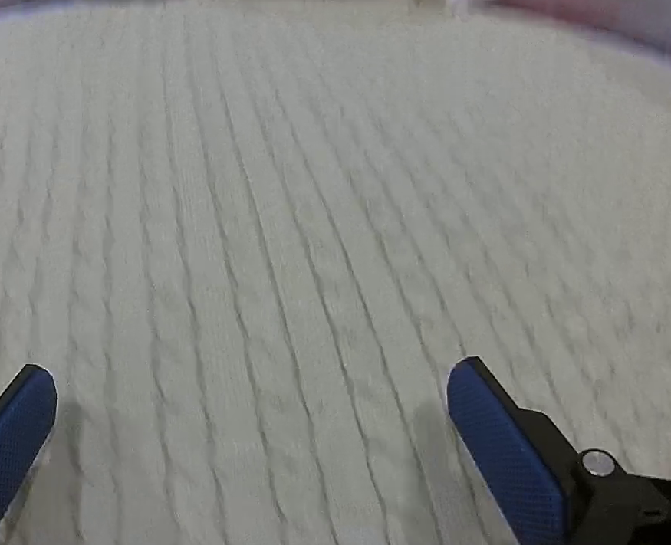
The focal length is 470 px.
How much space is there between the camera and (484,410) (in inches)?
3.83

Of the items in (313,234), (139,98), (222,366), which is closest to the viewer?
(222,366)

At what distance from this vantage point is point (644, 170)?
23.6 centimetres

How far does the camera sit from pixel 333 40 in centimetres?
27.4

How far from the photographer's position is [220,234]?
0.154 m

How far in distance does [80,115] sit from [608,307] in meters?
0.239

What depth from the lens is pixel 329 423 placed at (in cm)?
11.7

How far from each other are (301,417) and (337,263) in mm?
54

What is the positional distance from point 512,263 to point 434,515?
95mm

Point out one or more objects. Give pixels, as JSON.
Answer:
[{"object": "cream cable-knit sweater", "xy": [254, 254]}]

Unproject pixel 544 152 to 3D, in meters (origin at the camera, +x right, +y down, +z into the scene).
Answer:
(0.108, -0.058, 0.222)

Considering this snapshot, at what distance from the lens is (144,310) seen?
0.424 ft

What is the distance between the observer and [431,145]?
208 millimetres

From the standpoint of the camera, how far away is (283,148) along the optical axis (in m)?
0.191

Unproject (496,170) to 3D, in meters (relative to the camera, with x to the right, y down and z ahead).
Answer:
(0.073, -0.044, 0.203)

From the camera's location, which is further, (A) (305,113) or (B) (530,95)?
(B) (530,95)

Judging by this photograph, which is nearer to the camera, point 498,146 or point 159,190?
point 159,190

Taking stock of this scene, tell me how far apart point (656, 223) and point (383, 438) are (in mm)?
186
